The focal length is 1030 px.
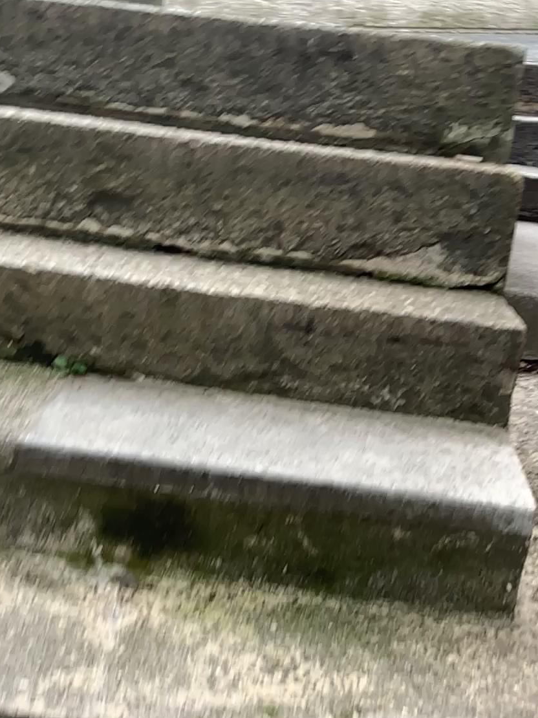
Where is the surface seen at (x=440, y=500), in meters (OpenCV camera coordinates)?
(0.20, 0.16, 1.19)

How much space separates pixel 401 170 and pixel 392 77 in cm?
26

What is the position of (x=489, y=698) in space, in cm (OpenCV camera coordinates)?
(23, 35, 106)

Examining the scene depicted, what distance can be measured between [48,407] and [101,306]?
0.19 metres

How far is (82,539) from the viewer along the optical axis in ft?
3.99

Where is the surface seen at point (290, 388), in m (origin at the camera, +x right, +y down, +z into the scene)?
(0.03, 0.04, 1.44)

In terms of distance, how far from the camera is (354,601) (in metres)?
1.21

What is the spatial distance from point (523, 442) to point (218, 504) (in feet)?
2.80

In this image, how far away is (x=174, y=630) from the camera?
1118 millimetres

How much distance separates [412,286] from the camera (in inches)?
63.4

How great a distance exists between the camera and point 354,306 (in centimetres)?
143

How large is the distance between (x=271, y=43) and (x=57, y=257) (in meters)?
0.61

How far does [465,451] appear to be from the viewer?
130 centimetres

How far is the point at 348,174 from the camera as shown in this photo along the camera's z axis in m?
1.64

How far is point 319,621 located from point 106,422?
14.3 inches

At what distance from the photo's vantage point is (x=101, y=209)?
5.47ft

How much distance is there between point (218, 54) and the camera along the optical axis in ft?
6.05
